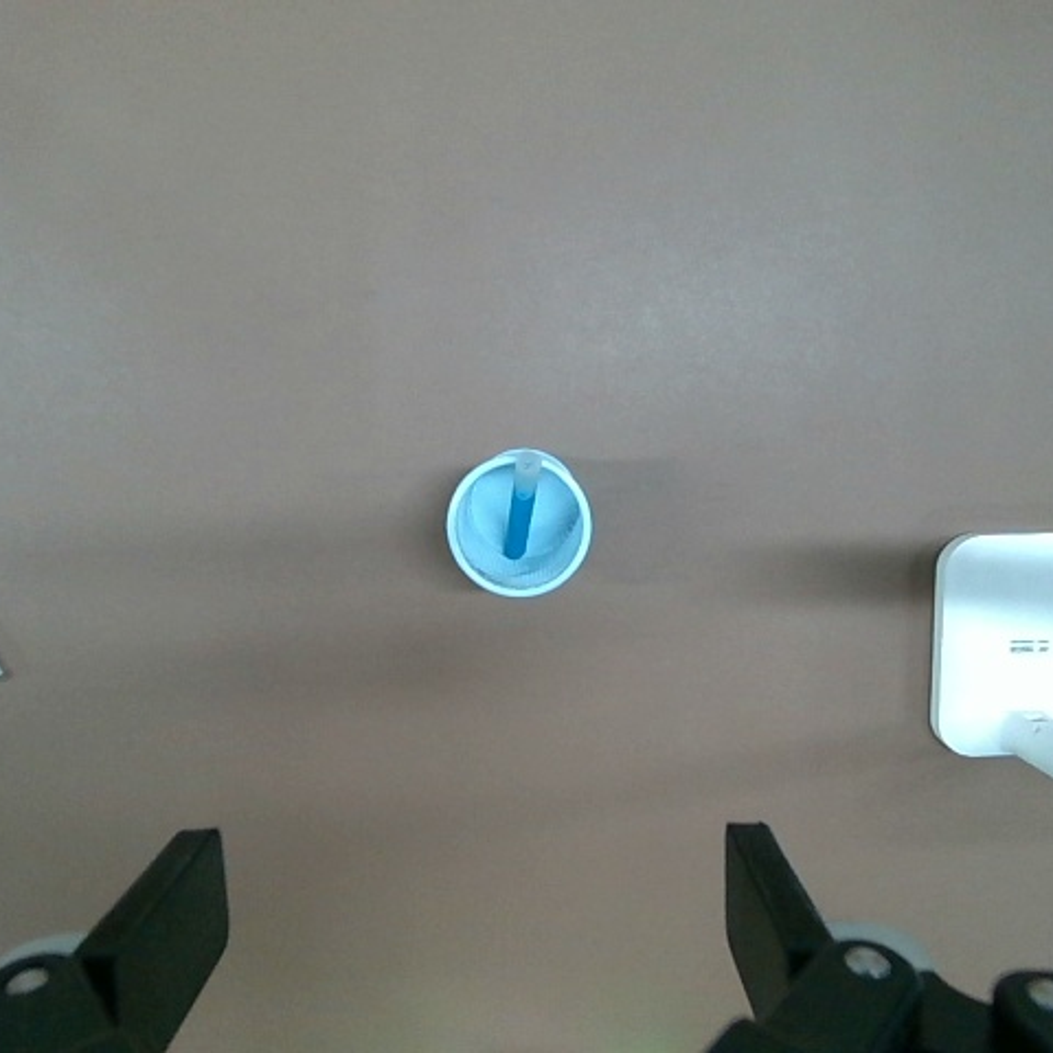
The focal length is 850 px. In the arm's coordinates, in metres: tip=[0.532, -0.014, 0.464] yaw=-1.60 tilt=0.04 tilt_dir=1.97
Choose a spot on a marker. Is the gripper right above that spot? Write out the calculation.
Marker: pixel (521, 512)
Where the gripper would land: (534, 528)
Error right in the image ~ -0.008 m
Error up in the image ~ 0.015 m
Image right, in the arm's axes = (cos(yaw), sin(yaw)) = (cos(-1.60), sin(-1.60)) = (-0.029, -1.000)
Image up, in the arm's axes = (-sin(yaw), cos(yaw)) = (1.000, -0.029)
Move = error right * image right + error up * image up = -0.008 * (-0.029, -1.000) + 0.015 * (1.000, -0.029) = (0.015, 0.008) m
Target = tip + move = (0.532, -0.014) + (0.015, 0.008) = (0.547, -0.006) m
Length of the move = sqrt(0.015**2 + 0.008**2) = 0.017 m
Lined up (within 0.02 m)? 0.017 < 0.02, so yes
